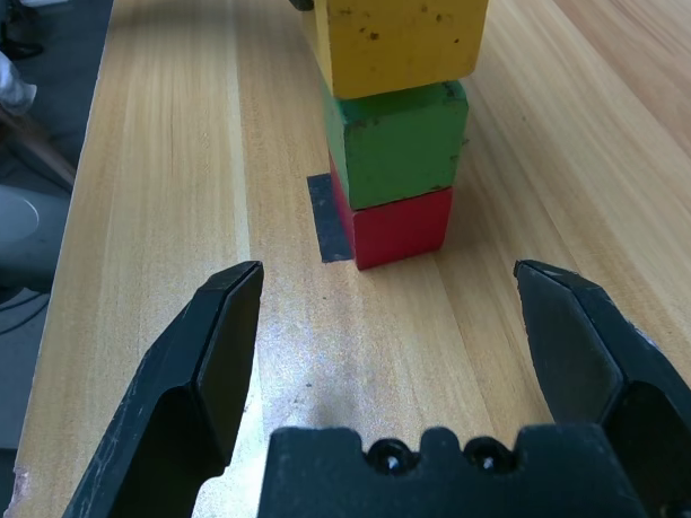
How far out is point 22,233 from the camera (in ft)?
1.27

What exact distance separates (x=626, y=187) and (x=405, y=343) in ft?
0.44

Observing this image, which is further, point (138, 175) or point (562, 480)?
point (138, 175)

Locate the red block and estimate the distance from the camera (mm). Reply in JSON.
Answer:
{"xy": [402, 229], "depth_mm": 179}

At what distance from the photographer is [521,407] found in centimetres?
15.8

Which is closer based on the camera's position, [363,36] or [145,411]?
[145,411]

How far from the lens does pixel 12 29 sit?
1.59 metres

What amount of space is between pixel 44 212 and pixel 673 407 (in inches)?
18.84

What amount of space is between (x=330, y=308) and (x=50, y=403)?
0.11 metres

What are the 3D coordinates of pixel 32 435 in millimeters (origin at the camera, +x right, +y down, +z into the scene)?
(-116, 65, 163)

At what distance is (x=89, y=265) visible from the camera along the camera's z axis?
0.670ft

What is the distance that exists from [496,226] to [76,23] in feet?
6.61

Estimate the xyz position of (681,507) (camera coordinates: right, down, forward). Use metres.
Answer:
(0.046, 0.034, 0.061)

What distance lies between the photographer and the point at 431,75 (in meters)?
0.12

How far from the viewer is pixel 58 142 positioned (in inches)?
50.04

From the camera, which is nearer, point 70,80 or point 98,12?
point 70,80

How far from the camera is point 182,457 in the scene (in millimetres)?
83

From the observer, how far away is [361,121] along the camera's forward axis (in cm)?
13.3
